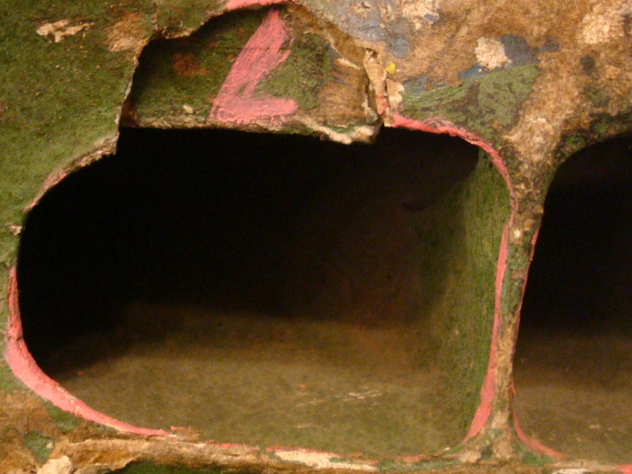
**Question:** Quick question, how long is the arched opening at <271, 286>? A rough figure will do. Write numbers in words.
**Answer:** Eight centimetres

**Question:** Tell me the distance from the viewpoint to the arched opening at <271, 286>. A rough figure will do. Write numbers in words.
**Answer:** Twenty-three centimetres

